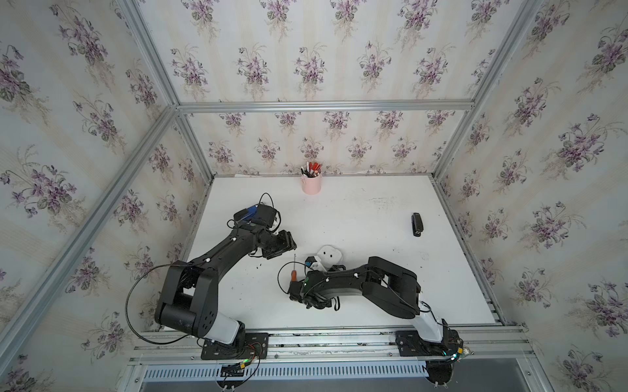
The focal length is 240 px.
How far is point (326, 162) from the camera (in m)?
1.198
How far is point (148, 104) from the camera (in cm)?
82.6
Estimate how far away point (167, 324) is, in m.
0.440
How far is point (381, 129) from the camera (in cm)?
109.0
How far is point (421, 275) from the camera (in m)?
0.921
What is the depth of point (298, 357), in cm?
73.7
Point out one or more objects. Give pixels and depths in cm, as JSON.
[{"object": "red and black pens", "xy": [312, 170], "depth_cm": 111.1}, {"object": "white ventilation grille strip", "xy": [382, 371], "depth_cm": 71.3}, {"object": "pink pen cup", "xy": [310, 186], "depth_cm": 114.0}, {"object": "small black remote device", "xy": [417, 225], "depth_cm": 99.6}]
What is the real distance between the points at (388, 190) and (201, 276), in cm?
96.1
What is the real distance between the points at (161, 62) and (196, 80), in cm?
11.5
